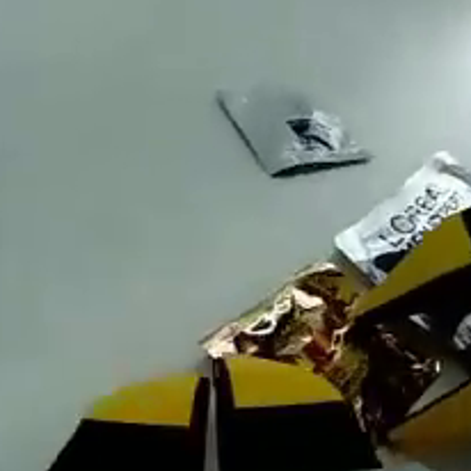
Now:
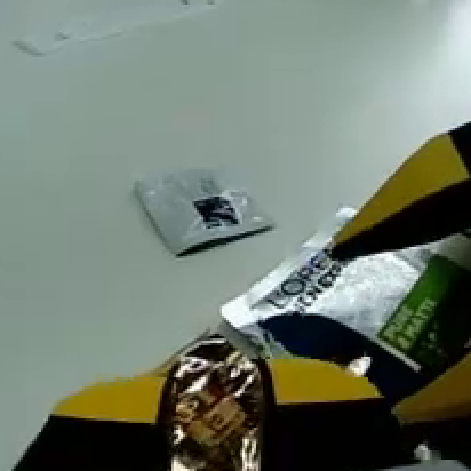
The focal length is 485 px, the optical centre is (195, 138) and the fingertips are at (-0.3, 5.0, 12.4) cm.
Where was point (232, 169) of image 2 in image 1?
[317, 93]
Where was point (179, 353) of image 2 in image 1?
[285, 286]
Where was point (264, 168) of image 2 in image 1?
[346, 99]
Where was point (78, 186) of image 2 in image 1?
[147, 88]
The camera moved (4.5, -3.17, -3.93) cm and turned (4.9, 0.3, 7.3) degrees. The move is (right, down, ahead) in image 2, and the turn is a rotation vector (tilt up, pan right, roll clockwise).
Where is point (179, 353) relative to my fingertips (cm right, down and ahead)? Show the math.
In image 1: (285, 286)
Lens distortion: noticeable, but triangulation still works here
Corrected for the turn = (285, 286) rotated by (-4.9, -0.3, -7.3) degrees = (306, 319)
Parallax in x = 306 - 179 = 127 px
Pixels from centre = 306 - 195 = 111 px
Depth = (focal length · move right - pixels from centre · move ahead) / parallax = (485 · 4.5 - 111 · (-3.93)) / 127 = (2182.5 - (-436.23)) / 127 = 2618.73 / 127 = 20.6 cm
Right of the camera ≈ -0.7 cm
Down from the camera ≈ 9.8 cm
Offset = (right, down, depth) - fingertips = (-0.7, 9.8, 20.6) - (-0.3, 5.0, 12.4) = (-0.4, 4.8, 8.2) cm
Would closing now pinch that exact spot? no
